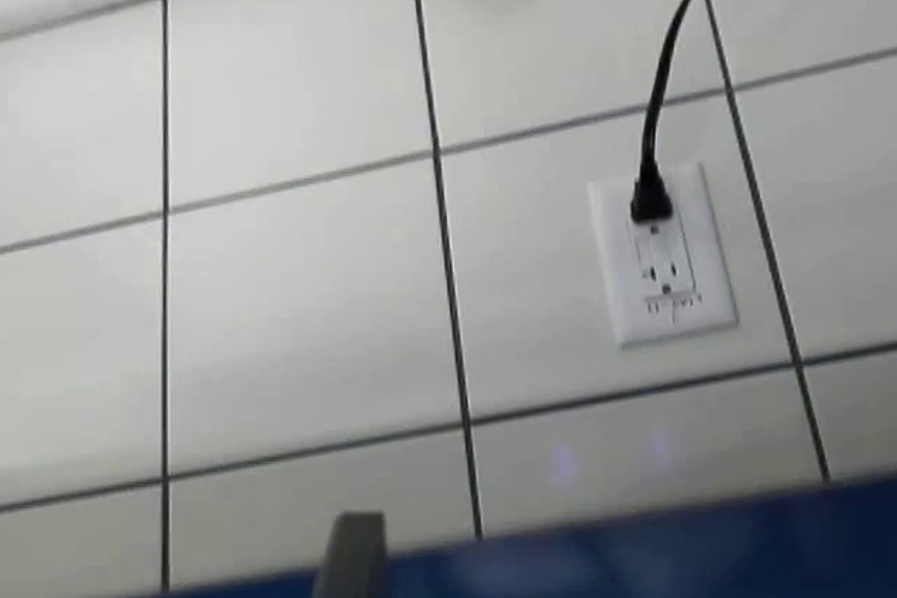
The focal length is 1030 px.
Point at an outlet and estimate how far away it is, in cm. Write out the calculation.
Position in the image: (664, 260)
Endpoints: (600, 268), (719, 243)
Span in pixels = sqrt((719 - 600)^2 + (268 - 243)^2) = 122 px
Real span ≈ 7.5 cm
Depth = focal length * real span / span in pixels = 1030 * 7.5 / 122 = 63.3 cm
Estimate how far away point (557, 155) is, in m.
0.69
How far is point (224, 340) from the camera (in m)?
0.70
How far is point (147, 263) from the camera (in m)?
0.73
